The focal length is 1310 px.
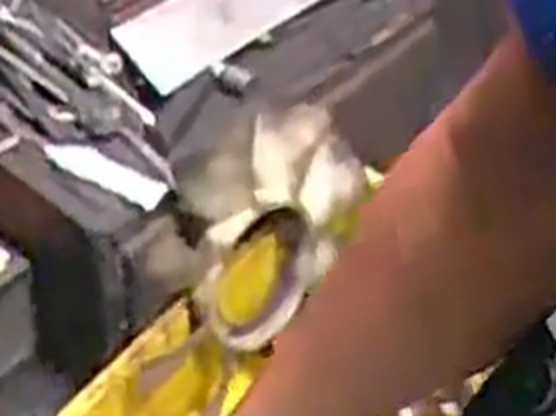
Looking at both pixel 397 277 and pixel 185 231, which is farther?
pixel 185 231

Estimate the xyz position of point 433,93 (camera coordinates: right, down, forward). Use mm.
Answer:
(214, -159, 1822)

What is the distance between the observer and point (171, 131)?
63.67 inches

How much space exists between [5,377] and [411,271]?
1.15m

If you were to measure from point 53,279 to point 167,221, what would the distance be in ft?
0.69

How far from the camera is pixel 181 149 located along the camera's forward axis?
1.60 m

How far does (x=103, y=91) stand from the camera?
164.9 cm

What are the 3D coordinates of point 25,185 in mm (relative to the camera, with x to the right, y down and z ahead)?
(-299, -27, 1555)

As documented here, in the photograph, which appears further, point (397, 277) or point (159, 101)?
point (159, 101)

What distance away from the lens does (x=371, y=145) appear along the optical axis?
1723mm

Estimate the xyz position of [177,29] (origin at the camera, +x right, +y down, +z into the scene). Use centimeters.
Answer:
(-13.1, -23.2, 171.5)

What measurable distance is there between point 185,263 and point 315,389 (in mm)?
929

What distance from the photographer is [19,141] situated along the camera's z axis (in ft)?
5.13

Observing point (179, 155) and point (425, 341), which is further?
point (179, 155)

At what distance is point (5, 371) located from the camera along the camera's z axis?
1.67 m

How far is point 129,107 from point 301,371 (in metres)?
1.05

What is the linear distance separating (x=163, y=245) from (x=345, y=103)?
0.32m

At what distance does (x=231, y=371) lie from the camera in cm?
161.4

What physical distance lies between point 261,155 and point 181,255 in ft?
0.54

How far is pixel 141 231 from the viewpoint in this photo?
152.2 cm

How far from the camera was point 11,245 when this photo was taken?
5.391 ft
